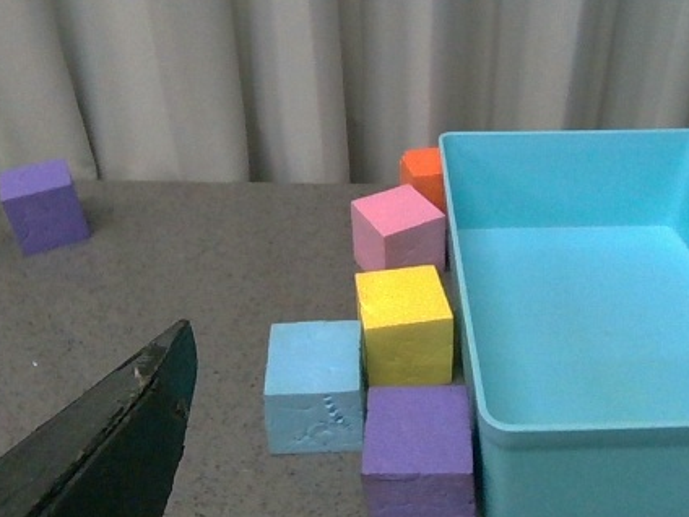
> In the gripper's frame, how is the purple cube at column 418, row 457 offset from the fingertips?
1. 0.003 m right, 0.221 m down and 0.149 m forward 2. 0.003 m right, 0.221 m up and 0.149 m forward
1
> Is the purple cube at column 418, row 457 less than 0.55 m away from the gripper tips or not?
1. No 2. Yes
2
